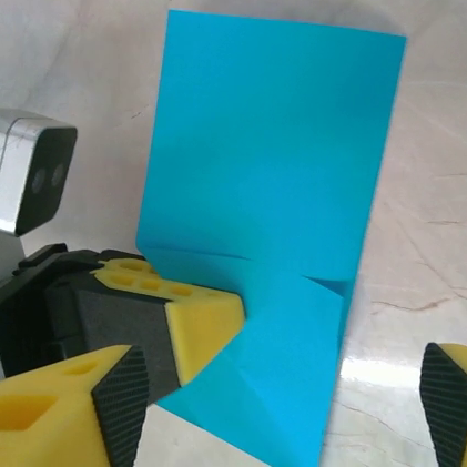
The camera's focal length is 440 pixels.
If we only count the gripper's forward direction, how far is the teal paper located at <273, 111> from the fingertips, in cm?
about 10.8 centimeters

